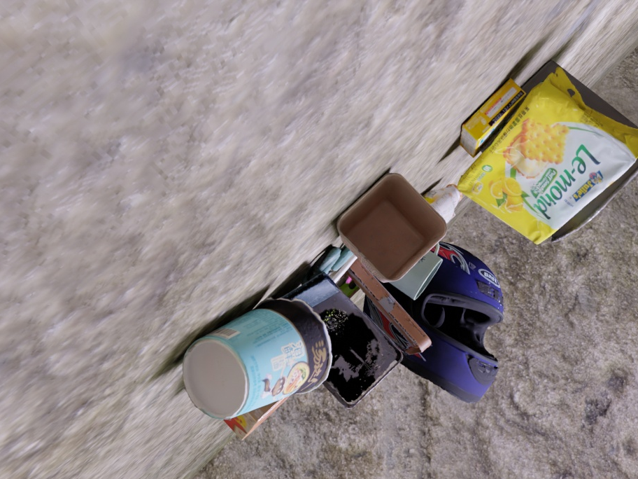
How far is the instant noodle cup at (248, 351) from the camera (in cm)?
63.5
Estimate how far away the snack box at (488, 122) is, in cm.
87.5
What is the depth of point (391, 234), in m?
0.672
